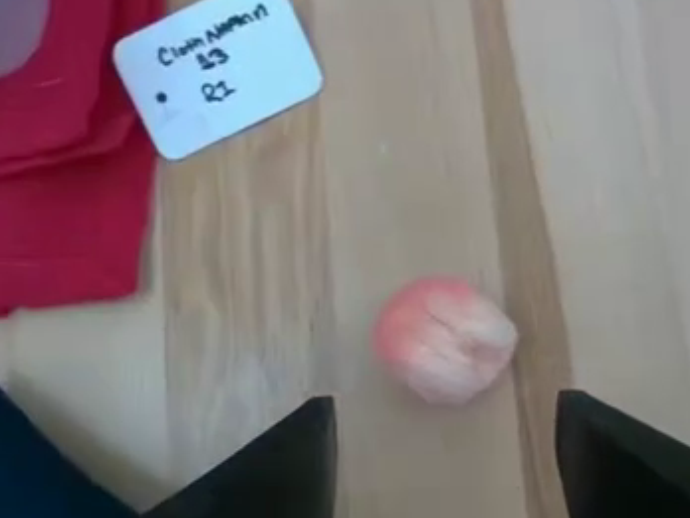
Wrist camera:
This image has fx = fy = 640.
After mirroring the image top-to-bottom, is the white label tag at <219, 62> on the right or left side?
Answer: left
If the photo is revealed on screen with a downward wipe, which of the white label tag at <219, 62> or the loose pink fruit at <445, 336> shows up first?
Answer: the white label tag
